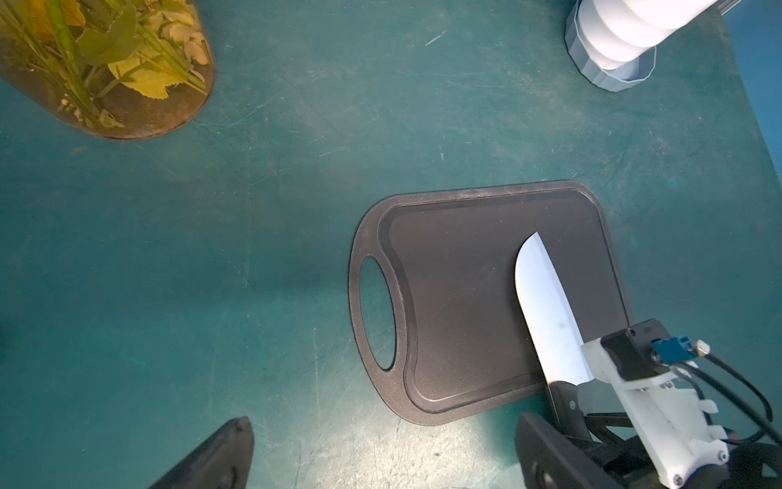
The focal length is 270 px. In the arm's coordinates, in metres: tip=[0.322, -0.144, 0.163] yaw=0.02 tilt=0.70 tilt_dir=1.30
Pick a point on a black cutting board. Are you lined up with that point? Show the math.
Black cutting board: pixel (444, 241)
Going straight down, the gripper lands at: (347, 356)
Gap right in the image ≈ 0.092 m
Gap up in the image ≈ 0.098 m
Image right, in the arm's axes = (cos(yaw), sin(yaw)) = (cos(0.02), sin(0.02)) = (1.000, 0.020)
Image up, in the arm's axes = (-sin(yaw), cos(yaw)) = (-0.020, 1.000)
Move = gap right * image right + gap up * image up = 0.092 * (1.000, 0.020) + 0.098 * (-0.020, 1.000) = (0.090, 0.100) m
Target = tip + move = (0.322, -0.144) + (0.090, 0.100) = (0.412, -0.044) m
Length of the move = sqrt(0.090^2 + 0.100^2) = 0.135 m
Lined up (within 0.02 m)? 0.135 >= 0.02, so no
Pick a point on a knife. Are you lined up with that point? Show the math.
Knife: pixel (555, 333)
Going straight down, the gripper lands at: (347, 356)
Gap right in the image ≈ 0.203 m
Gap up in the image ≈ 0.014 m
Image right, in the arm's axes = (cos(yaw), sin(yaw)) = (cos(0.02), sin(0.02)) = (1.000, 0.020)
Image up, in the arm's axes = (-sin(yaw), cos(yaw)) = (-0.020, 1.000)
Move = gap right * image right + gap up * image up = 0.203 * (1.000, 0.020) + 0.014 * (-0.020, 1.000) = (0.203, 0.018) m
Target = tip + move = (0.322, -0.144) + (0.203, 0.018) = (0.525, -0.126) m
Length of the move = sqrt(0.203^2 + 0.018^2) = 0.204 m
Lined up (within 0.02 m)? 0.204 >= 0.02, so no
